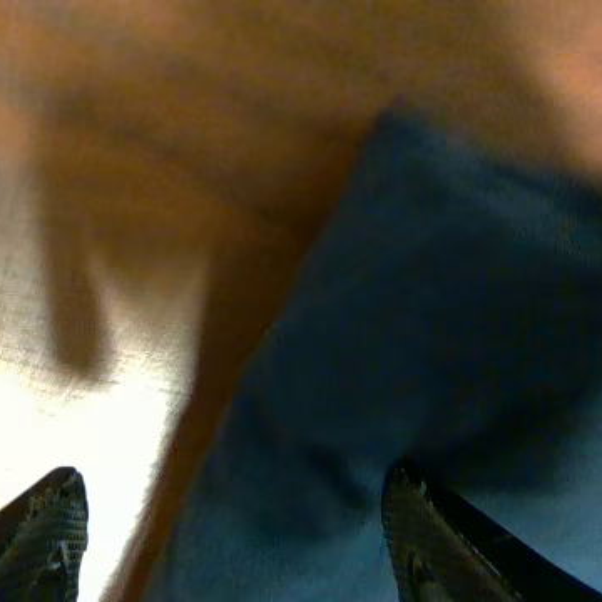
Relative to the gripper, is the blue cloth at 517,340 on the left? No
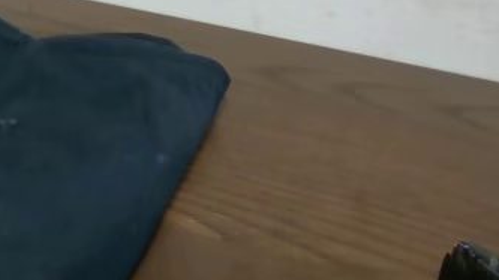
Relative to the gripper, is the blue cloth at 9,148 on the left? Yes
